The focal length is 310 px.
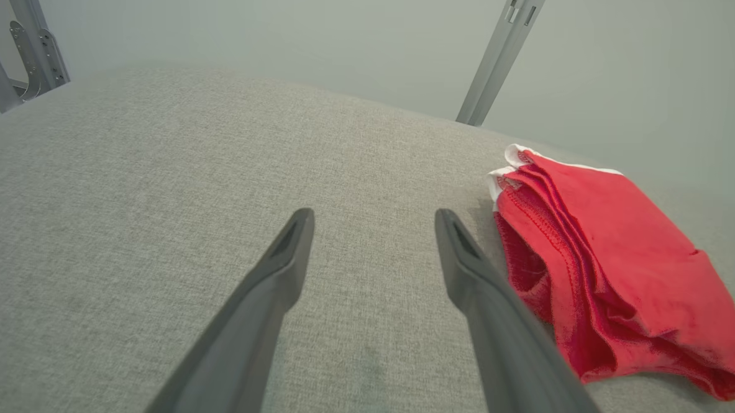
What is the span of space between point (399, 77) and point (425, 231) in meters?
0.484

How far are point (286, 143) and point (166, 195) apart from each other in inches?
3.88

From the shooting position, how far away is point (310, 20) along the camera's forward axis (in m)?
0.543

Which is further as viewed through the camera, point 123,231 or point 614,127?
point 614,127

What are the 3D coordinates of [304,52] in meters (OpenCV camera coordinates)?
(-0.120, -0.296, 0.581)

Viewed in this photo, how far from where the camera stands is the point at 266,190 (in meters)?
0.208

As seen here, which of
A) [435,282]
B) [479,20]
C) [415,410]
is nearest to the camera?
[415,410]

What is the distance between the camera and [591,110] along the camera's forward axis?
62.4 centimetres

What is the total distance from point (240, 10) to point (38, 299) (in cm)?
57.1

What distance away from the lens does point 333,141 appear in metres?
0.272

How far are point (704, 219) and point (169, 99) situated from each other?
58.7 cm

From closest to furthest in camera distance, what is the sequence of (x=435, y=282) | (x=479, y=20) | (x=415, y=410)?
1. (x=415, y=410)
2. (x=435, y=282)
3. (x=479, y=20)

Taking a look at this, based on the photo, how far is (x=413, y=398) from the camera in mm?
138

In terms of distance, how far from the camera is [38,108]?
226mm

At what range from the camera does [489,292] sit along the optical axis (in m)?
0.076

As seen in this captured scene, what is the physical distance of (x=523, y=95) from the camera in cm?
61.8

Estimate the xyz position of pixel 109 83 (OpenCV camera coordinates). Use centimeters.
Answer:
(-23.9, -11.4, 27.1)

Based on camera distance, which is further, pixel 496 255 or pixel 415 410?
pixel 496 255

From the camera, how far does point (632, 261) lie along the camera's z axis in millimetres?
167

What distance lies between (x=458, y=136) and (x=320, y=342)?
26.9 cm

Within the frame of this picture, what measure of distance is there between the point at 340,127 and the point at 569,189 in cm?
19.6

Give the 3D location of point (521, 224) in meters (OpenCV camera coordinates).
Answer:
(0.088, 0.010, 0.174)
